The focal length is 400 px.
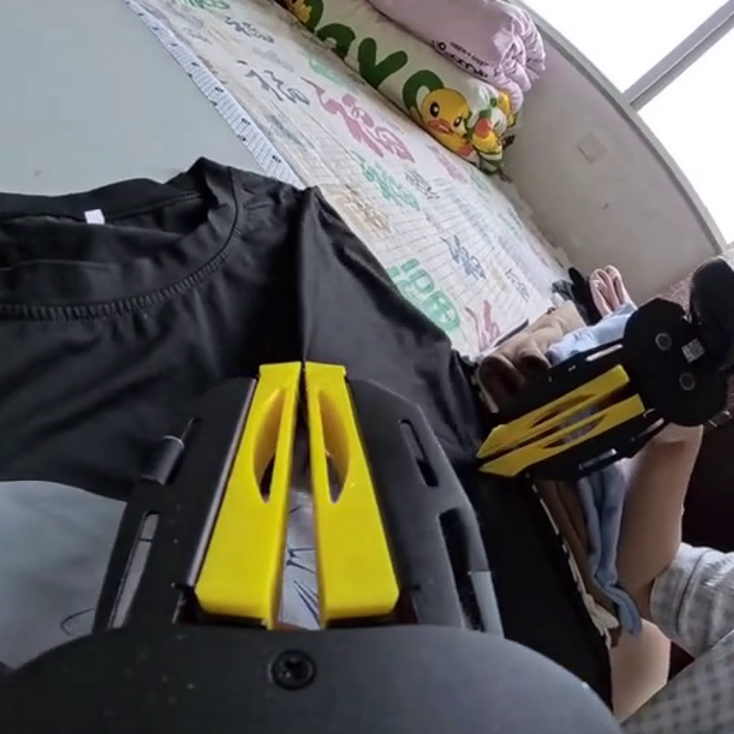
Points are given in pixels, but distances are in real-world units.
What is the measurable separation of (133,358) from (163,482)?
0.309 ft

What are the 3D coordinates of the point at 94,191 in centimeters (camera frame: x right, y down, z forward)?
(-14.6, -9.7, 17.0)

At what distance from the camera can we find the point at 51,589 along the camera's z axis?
8.9 centimetres

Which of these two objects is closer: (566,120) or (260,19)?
(260,19)

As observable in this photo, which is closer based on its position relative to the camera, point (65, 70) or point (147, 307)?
point (147, 307)

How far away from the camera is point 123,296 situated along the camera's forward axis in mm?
155

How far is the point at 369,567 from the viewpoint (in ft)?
0.218

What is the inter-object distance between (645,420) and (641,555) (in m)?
0.205

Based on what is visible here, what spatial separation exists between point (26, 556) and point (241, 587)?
3.65 inches

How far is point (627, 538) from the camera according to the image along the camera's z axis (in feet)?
1.084

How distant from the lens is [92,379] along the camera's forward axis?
0.430ft

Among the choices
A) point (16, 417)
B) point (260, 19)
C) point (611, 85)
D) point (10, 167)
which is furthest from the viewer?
point (611, 85)

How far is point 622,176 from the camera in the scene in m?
1.164

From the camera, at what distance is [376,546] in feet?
0.231

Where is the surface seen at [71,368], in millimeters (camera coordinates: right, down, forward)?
(-114, 1, 127)

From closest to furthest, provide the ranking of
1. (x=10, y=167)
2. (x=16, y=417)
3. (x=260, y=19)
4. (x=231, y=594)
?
(x=231, y=594) < (x=16, y=417) < (x=10, y=167) < (x=260, y=19)

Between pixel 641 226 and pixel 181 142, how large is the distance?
4.927 ft

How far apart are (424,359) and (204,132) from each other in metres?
0.260

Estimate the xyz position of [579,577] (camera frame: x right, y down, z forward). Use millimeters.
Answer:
(198, 188, 309)

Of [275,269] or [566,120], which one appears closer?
[275,269]

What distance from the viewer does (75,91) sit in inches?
8.03

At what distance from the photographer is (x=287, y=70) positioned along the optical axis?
1.714 feet

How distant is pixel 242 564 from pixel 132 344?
124 millimetres
